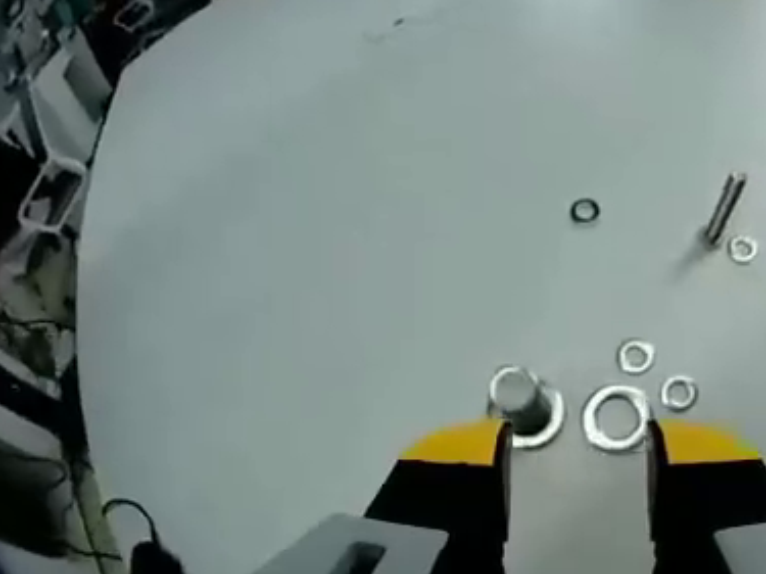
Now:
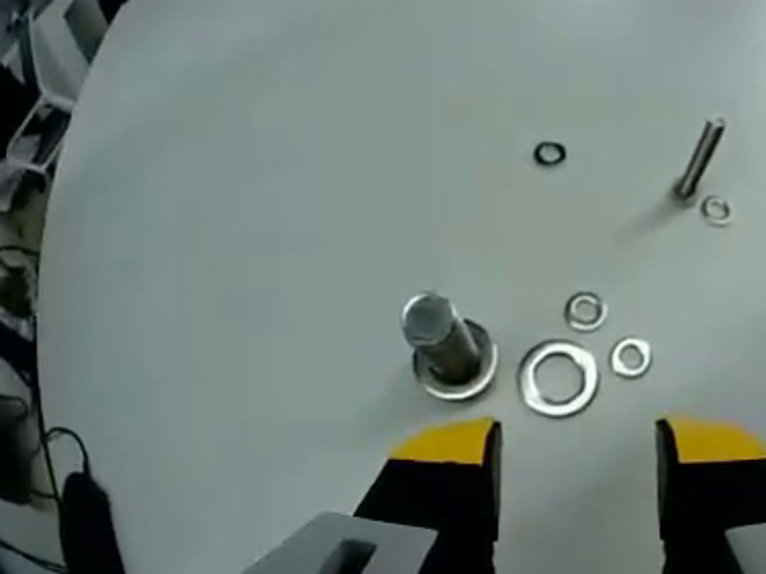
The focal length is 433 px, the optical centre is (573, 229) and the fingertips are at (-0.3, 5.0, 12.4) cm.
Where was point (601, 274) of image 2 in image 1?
[645, 320]
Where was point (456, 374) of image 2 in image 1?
[531, 427]
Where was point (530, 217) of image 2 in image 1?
[574, 274]
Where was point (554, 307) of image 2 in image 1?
[606, 355]
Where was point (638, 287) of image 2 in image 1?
[680, 328]
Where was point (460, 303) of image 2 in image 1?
[531, 367]
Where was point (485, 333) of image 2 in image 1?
[551, 387]
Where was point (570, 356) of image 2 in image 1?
[625, 397]
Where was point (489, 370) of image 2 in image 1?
[557, 418]
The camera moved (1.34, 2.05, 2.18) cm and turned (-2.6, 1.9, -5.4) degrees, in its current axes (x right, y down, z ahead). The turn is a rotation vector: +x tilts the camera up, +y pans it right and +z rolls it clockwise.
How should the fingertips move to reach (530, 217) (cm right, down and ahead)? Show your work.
In image 1: (574, 274)
Lens distortion: small
Corrected for the turn = (574, 274) rotated by (2.6, -1.9, 5.4) degrees = (556, 253)
Disparity in y = 253 − 217 = 36 px
Pixels from centre = 253 − 229 = 24 px
Depth = (focal length × move down − pixels from centre × move ahead) ÷ disparity = (433 × 2.05 − 24 × 2.18) ÷ 36 = (887.65 − 52.32) ÷ 36 = 835.33 ÷ 36 = 23.2 cm
Right of the camera = (x − centre x) × depth ÷ focal length = (530 − 573) × 23.2 ÷ 433 = -2.3 cm
Down from the camera = (y − centre y) × depth ÷ focal length = (217 − 229) × 23.2 ÷ 433 = -0.6 cm
From the fingertips = (right, down, depth) − fingertips = (-2.3, -0.6, 23.2) − (-0.3, 5.0, 12.4) = (-2.0, -5.6, 10.8) cm
Between the fingers? no
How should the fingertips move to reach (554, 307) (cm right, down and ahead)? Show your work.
In image 1: (606, 355)
Lens distortion: too large to triangulate
Depth ≈ 20.2 cm
Right of the camera = (x − centre x) × depth ÷ focal length = (554 − 573) × 20.2 ÷ 433 = -0.9 cm
Down from the camera = (y − centre y) × depth ÷ focal length = (307 − 229) × 20.2 ÷ 433 = 3.6 cm
From the fingertips = (right, down, depth) − fingertips = (-0.9, 3.6, 20.2) − (-0.3, 5.0, 12.4) = (-0.6, -1.4, 7.8) cm
Between the fingers? no
